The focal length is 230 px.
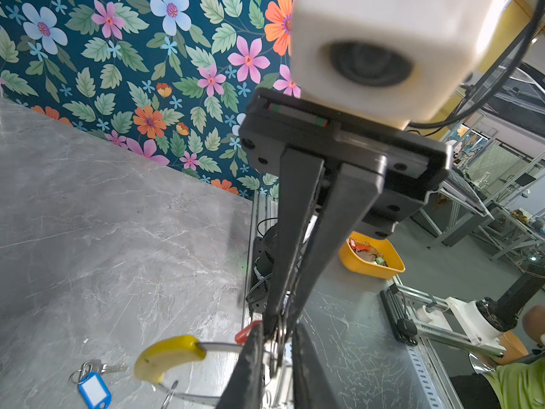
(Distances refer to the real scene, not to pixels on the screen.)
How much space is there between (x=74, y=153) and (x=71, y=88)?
19.8 cm

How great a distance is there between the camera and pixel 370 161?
10.2 cm

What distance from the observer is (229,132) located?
69.3 cm

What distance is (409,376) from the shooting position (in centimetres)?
54.0

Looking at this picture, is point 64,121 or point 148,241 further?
point 64,121

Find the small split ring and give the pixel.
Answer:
(279, 341)

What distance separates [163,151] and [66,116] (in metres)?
0.260

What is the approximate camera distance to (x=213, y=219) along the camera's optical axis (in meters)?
0.614

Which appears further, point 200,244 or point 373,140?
point 200,244

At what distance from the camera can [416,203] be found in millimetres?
120

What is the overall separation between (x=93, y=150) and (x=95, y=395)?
1.678ft

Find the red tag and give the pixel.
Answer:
(246,333)

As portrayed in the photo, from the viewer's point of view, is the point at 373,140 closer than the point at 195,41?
Yes

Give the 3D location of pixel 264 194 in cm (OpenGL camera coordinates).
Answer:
(-3.0, 3.2, -80.2)

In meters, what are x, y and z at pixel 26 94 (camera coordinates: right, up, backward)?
(-0.654, 0.274, -0.629)

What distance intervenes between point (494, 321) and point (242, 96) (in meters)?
1.028

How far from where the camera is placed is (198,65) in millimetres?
594

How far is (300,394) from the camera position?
2.46 inches

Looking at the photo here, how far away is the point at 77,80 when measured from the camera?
611 millimetres
